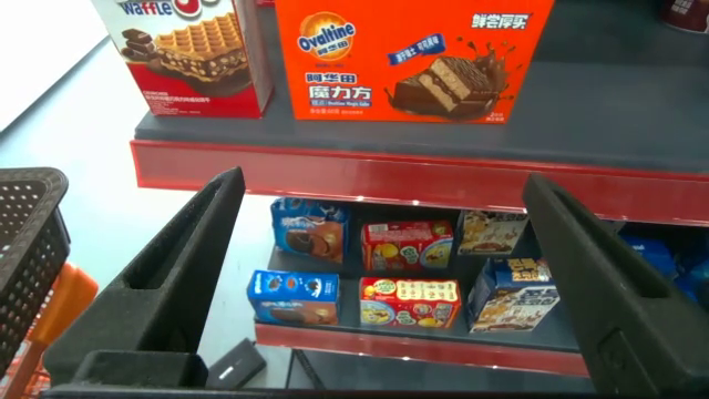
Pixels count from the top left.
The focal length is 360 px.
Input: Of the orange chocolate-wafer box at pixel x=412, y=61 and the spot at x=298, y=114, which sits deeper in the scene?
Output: The spot at x=298, y=114
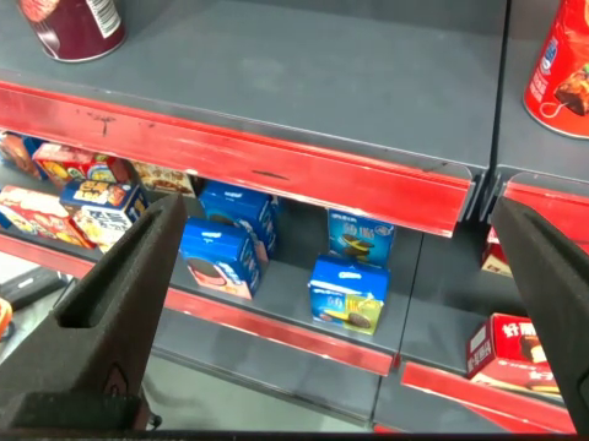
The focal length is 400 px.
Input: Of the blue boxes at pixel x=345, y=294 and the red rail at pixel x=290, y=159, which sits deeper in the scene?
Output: The blue boxes
